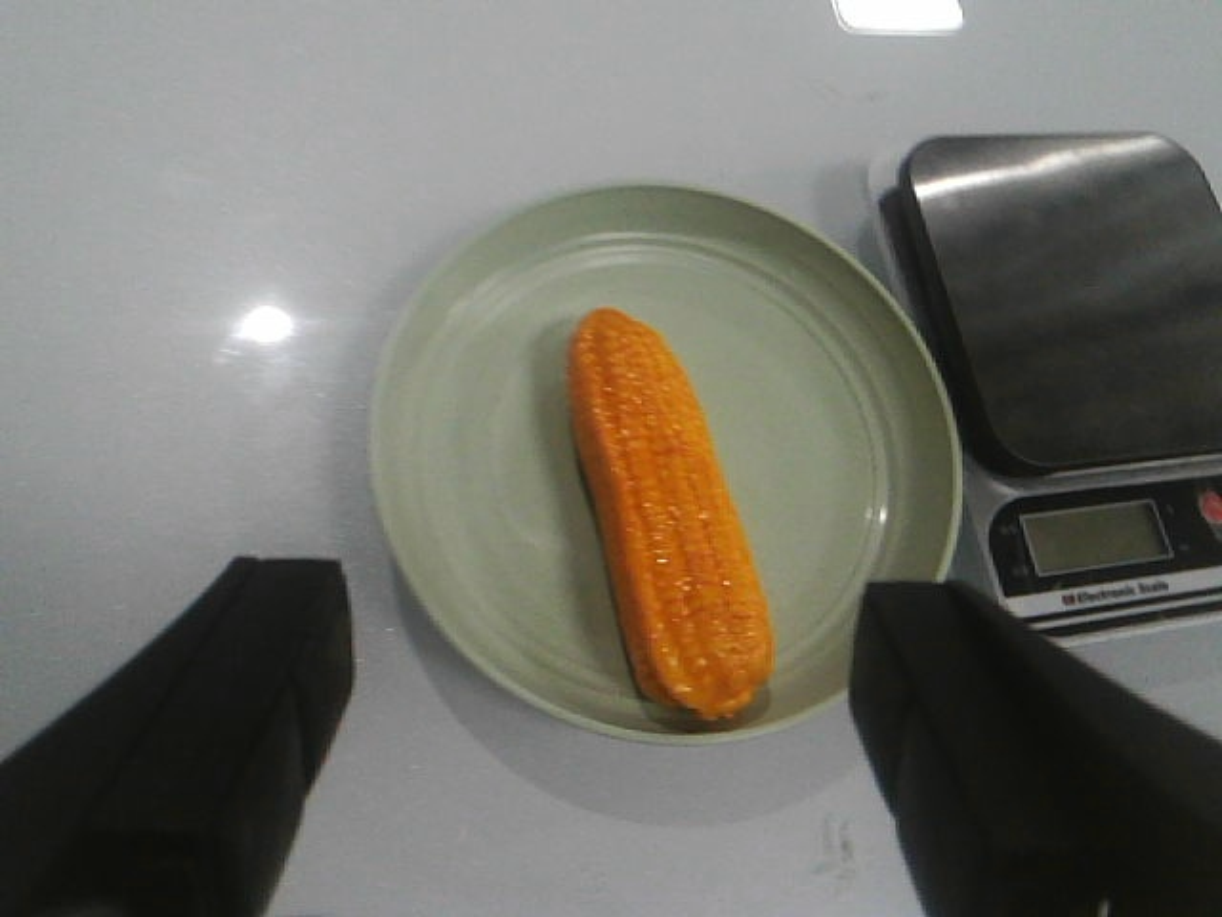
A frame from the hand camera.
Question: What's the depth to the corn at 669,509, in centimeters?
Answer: Approximately 28.2 cm.

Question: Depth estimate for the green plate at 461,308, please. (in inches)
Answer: Somewhere near 12.7 in.

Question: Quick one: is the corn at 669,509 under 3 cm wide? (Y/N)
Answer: N

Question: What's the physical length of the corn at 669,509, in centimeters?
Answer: Around 13.3 cm, longest side.

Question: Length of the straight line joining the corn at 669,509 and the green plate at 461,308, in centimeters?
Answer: They're about 10.3 cm apart.

